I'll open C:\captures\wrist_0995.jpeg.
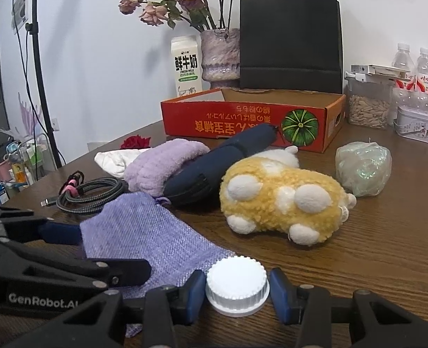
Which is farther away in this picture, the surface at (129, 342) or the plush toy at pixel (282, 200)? That's the plush toy at pixel (282, 200).
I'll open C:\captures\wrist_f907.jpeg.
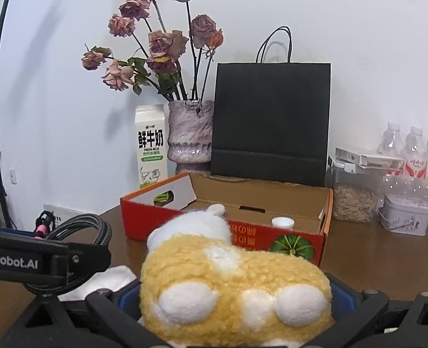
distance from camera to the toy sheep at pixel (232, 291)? I'd estimate 7.7 cm.
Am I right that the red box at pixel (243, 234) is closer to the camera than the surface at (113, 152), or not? yes
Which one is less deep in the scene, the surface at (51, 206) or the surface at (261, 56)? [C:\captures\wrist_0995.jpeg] the surface at (51, 206)
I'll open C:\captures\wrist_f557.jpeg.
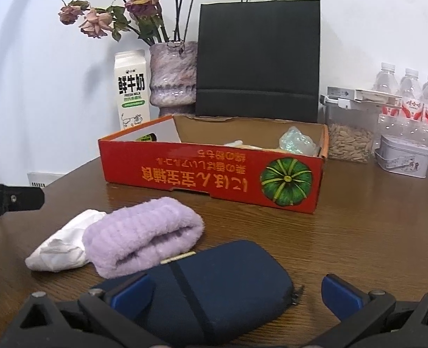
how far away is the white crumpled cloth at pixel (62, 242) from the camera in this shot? It's 21.0 cm away.
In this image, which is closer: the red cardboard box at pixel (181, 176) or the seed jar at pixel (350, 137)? The nearer one is the red cardboard box.
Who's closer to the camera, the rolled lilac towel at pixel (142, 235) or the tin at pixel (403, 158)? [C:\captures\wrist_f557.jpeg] The rolled lilac towel sits closer.
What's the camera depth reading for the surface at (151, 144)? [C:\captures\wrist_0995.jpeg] I'd estimate 50.5 cm.
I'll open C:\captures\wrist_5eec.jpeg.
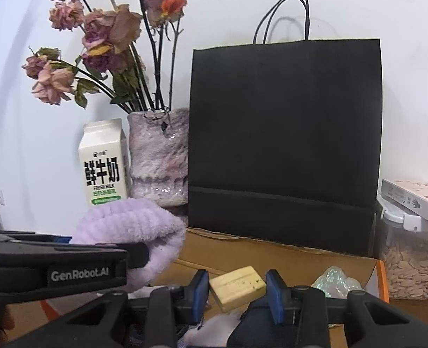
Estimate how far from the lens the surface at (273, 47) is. Approximately 29.3 cm.
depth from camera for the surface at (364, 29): 31.8 cm, roughly.
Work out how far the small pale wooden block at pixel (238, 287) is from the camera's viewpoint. About 13.3 cm.
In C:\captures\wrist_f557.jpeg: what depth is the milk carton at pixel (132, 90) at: About 53.9 cm from the camera.
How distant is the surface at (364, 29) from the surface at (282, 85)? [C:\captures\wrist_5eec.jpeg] 20.1 cm
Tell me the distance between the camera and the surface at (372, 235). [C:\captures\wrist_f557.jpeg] It's about 24.0 cm away.
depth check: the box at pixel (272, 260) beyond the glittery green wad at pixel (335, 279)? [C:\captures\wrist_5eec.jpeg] yes
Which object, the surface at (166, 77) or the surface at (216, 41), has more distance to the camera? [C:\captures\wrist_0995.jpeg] The surface at (166, 77) is more distant.
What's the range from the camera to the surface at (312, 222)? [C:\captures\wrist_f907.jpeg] 48.6 cm from the camera.
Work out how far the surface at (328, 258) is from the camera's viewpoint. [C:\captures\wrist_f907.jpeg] Its depth is about 35.2 cm.
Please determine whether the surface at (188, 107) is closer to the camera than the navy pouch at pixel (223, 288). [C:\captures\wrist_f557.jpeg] no
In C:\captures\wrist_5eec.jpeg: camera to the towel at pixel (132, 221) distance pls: Roughly 18.8 cm.
